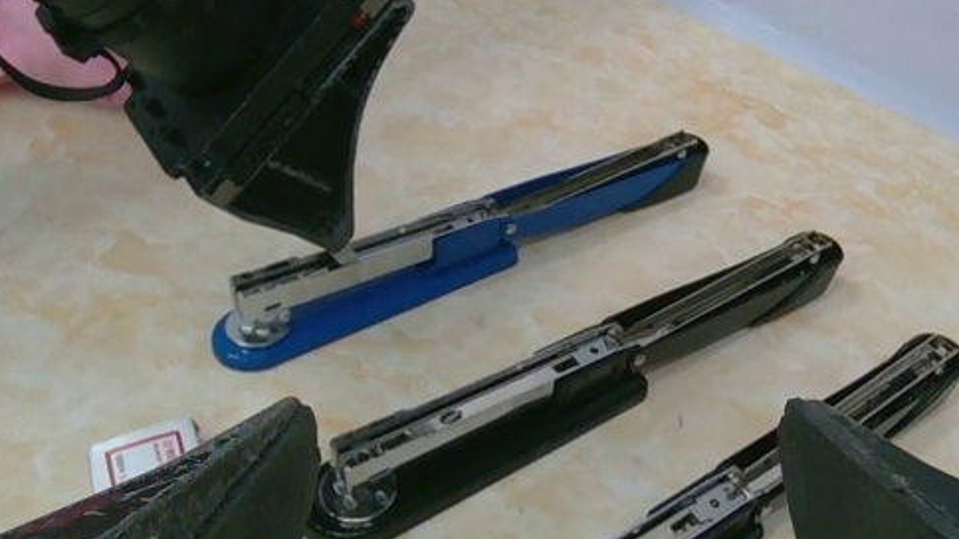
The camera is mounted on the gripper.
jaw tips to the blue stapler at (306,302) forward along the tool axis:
16.6 cm
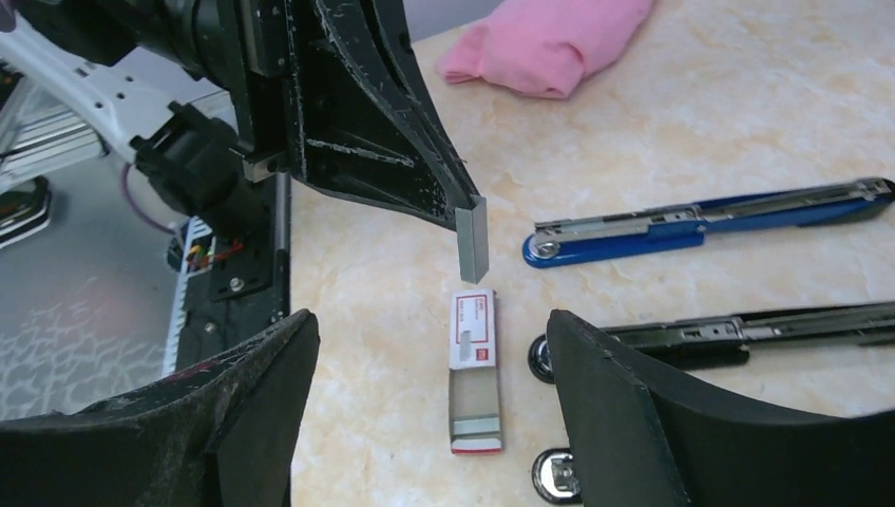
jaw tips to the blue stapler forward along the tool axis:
19.0 cm
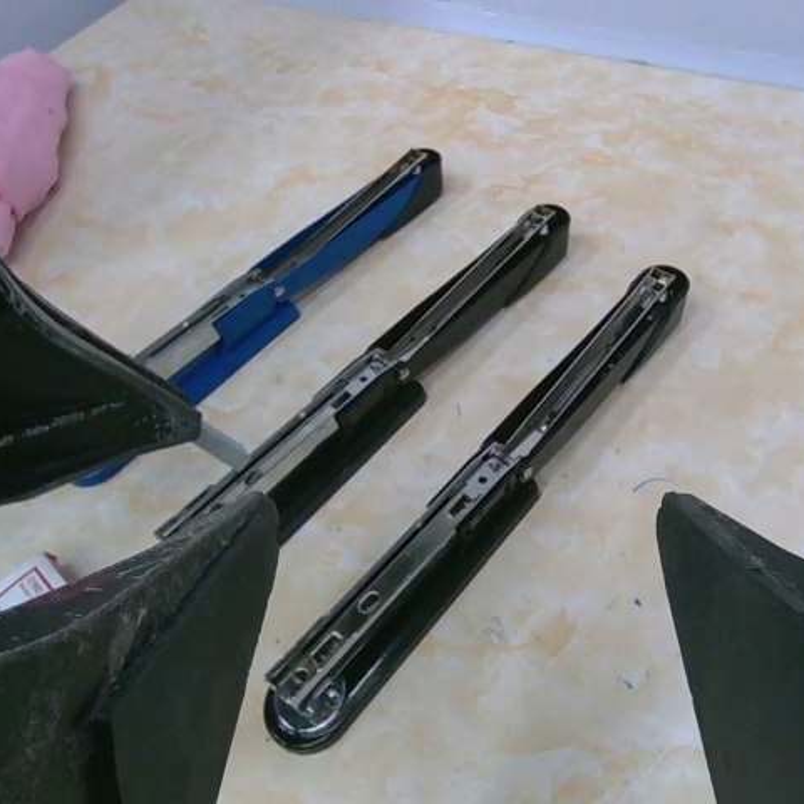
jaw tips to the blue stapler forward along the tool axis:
19.9 cm
